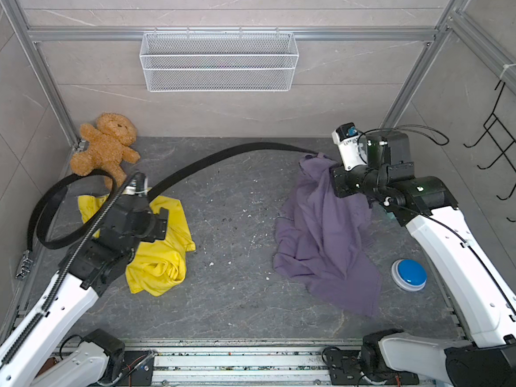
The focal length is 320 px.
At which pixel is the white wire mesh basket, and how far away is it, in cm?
(162, 62), 91.0 cm
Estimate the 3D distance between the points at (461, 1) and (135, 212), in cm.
99.3
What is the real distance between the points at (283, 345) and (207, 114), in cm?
76.7
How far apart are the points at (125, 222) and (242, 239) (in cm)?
50.7
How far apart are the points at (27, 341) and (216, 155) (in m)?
0.65
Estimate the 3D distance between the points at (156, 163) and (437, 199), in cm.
86.4
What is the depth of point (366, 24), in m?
0.93
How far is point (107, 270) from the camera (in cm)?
50.1
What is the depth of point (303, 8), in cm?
89.5
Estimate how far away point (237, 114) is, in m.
1.18
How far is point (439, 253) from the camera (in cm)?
46.4
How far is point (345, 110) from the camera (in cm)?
117.5
